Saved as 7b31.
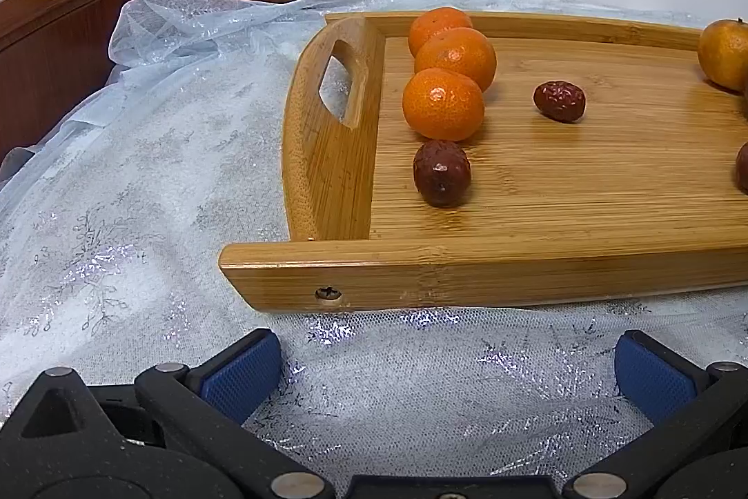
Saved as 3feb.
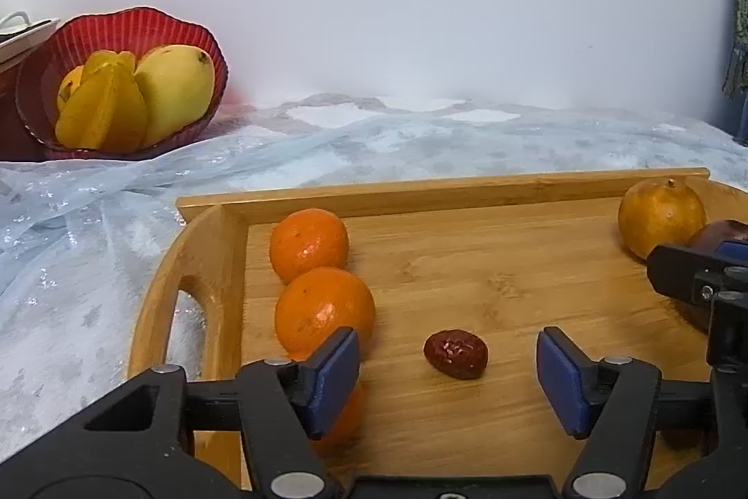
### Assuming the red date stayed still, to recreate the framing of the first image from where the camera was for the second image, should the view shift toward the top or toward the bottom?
toward the bottom

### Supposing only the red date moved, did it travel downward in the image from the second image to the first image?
no

